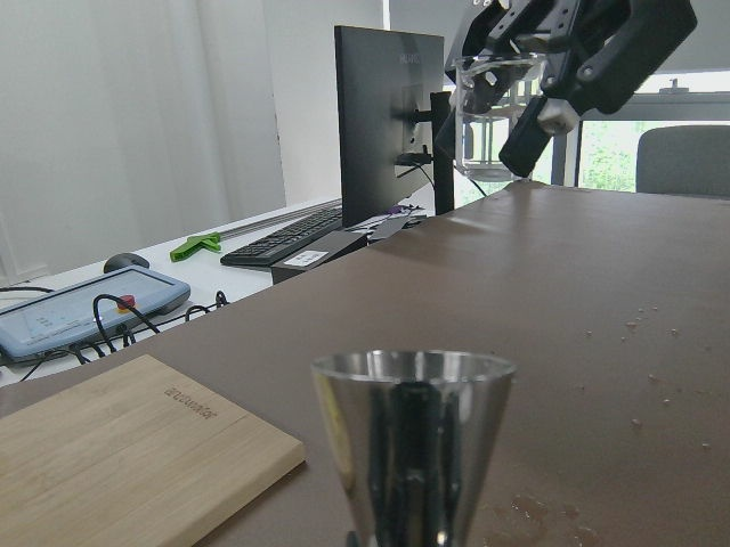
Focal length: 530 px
less depth (the spot at column 32, row 120 vs the spot at column 118, row 451): The spot at column 118, row 451
depth difference (the spot at column 435, row 55 farther than the spot at column 251, row 525): 0.81m
range to the spot at column 715, row 454: 0.39m
the spot at column 71, row 488 depth from viewpoint: 0.37m
the spot at column 353, row 82 depth: 0.84m
Distance (the spot at column 118, row 451, the spot at column 32, row 120): 2.22m
